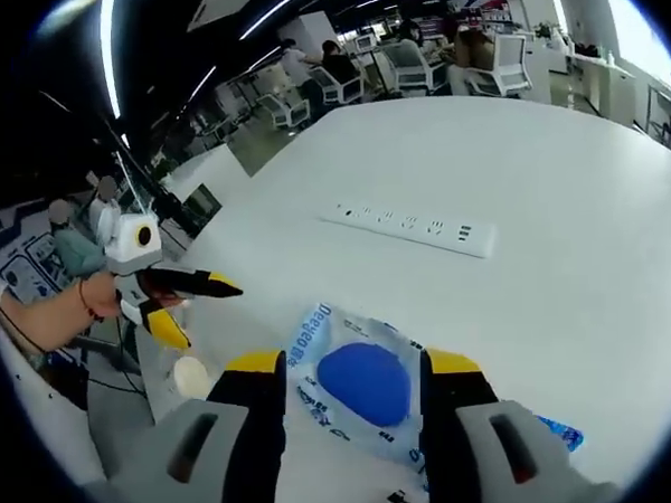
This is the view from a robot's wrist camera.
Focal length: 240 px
Operator: Work out how far the packet at (364,377) is from the camera's viewpoint. (Unit: millimeters) No need to be exact.
Robot: 219 mm
Operator: Compute the depth of the white power strip at (413,228) in camera coordinates. (Unit: millimeters) No need to be exact.
Robot: 331 mm
Operator: For pixel (381,274) and pixel (456,94), whose distance to the camera is larger?
Robot: pixel (456,94)
Operator: Find the depth of pixel (501,89). (Unit: millimeters) No need to be exact.
Robot: 1209 mm
Operator: What's the depth of pixel (221,228) in this frame (millimeters)? No need to be exact.
Robot: 620 mm
Operator: distance camera pixel (469,354)
(Unit: millimeters) No need to be exact.
Robot: 196 mm
